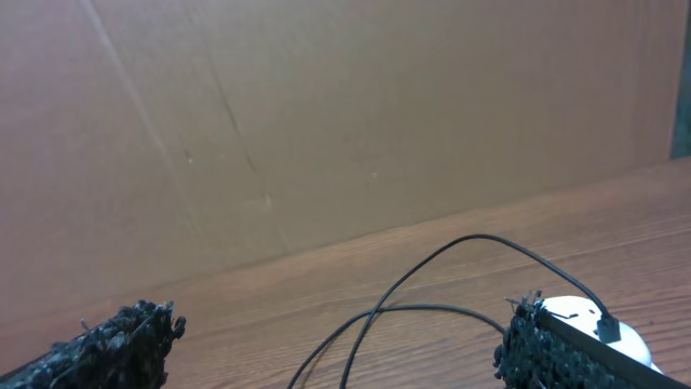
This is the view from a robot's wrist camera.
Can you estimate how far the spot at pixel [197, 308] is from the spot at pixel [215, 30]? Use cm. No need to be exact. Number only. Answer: 45
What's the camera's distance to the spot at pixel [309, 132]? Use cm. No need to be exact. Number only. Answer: 57
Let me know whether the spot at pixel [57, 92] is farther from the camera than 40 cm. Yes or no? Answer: Yes.
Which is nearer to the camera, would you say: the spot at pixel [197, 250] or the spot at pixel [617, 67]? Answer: spot at pixel [617, 67]
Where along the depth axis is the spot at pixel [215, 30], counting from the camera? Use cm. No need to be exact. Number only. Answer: 51
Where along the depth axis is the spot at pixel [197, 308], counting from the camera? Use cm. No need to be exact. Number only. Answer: 60
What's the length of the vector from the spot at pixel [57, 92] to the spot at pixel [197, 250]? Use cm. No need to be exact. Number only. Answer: 34
